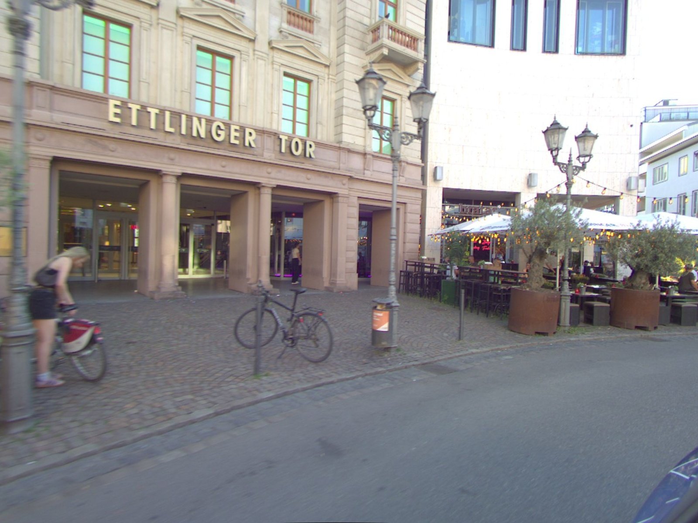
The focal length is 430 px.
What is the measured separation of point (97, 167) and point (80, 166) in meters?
0.38

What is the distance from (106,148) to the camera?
34.2 feet

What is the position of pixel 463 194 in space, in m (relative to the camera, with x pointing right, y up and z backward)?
(5.56, 3.15, -21.18)

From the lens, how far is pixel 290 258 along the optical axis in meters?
17.7

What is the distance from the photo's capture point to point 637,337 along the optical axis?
9.18m

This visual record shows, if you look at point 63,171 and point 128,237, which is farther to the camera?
point 128,237

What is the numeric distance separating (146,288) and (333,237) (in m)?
6.23

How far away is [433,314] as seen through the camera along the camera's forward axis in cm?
1079

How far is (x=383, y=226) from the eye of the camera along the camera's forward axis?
705 inches

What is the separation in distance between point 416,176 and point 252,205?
712 cm

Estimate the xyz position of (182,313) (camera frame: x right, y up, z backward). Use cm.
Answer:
(-366, -110, -940)

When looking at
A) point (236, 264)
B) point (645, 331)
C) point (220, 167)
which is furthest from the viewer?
point (236, 264)

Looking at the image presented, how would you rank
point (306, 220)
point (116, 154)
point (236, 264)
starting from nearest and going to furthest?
point (116, 154)
point (236, 264)
point (306, 220)

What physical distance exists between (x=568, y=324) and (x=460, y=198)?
14.1m

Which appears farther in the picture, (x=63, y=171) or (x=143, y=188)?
(x=143, y=188)

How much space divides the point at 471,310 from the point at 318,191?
6445mm

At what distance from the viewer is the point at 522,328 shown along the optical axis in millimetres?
9152

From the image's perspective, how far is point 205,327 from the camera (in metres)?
7.96

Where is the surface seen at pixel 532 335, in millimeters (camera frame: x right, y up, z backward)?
(3684, -1433, -8836)

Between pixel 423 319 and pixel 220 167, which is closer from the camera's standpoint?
pixel 423 319

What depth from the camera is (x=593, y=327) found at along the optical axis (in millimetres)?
9896

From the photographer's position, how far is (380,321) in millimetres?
6776

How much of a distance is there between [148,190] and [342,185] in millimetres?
6152
